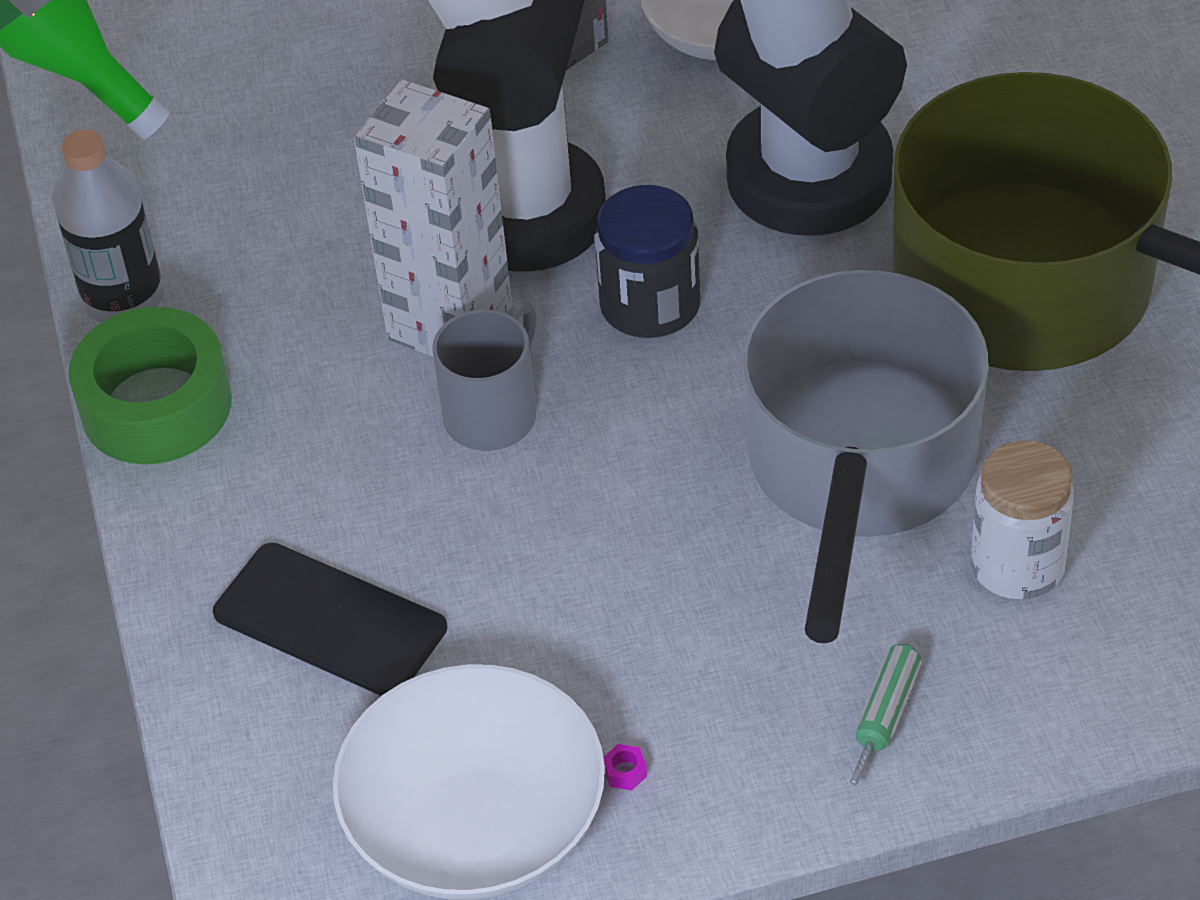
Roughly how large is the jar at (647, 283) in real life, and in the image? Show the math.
Physical span ≈ 11.3 cm
Opposite edges: (644, 185), (650, 337)
Span in the image = √((650 − 644)² + (337 − 185)²) = 152 px
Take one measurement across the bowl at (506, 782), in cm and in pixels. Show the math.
Physical span ≈ 17.3 cm
Opposite edges: (333, 782), (603, 782)
Span in the image = 603 − 333 = 270 px
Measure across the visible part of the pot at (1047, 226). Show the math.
Physical span ≈ 22.6 cm
Opposite edges: (936, 96), (1134, 327)
Span in the image = √((1134 − 936)² + (327 − 96)²) = 304 px
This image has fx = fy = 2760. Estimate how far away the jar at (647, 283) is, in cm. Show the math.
Depth = focal length × physical span / span in the image = 2760 × 11.3 / 152 = 205.2 cm
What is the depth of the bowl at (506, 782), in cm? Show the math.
Depth = focal length × physical span / span in the image = 2760 × 17.3 / 270 = 176.8 cm
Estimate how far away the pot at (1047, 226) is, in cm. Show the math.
Depth = focal length × physical span / span in the image = 2760 × 22.6 / 304 = 205.2 cm
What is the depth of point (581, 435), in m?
2.009
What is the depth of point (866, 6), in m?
2.292
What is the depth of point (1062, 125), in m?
2.090
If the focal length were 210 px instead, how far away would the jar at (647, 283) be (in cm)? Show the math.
Depth = focal length × physical span / span in the image = 210 × 11.3 / 152 = 15.6 cm
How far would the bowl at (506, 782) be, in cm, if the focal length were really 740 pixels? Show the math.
Depth = focal length × physical span / span in the image = 740 × 17.3 / 270 = 47.4 cm
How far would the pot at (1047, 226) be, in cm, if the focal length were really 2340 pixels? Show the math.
Depth = focal length × physical span / span in the image = 2340 × 22.6 / 304 = 174.0 cm
